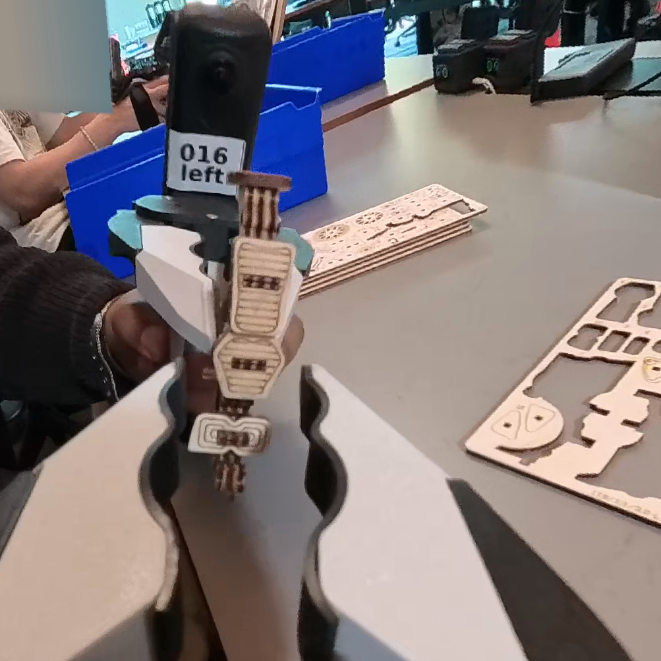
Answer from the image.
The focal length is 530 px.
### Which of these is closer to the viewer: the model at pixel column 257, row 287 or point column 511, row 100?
The model at pixel column 257, row 287.

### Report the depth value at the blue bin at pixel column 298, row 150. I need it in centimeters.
60.4 cm.

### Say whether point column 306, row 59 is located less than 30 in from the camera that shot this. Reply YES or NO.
NO.

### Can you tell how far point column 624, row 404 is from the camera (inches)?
10.5 in.

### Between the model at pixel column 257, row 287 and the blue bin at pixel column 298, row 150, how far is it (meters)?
0.497 m.

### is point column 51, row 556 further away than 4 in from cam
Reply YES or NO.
NO.

